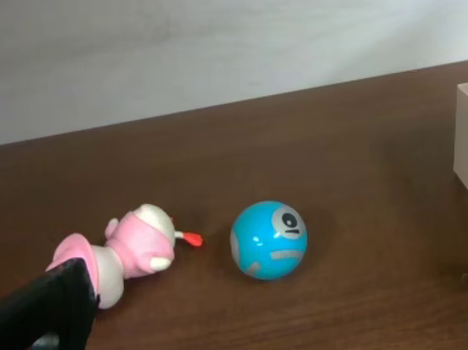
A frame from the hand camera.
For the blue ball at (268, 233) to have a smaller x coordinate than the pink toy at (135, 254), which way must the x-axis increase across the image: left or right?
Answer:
left
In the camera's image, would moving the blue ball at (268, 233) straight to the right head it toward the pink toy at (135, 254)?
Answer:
no
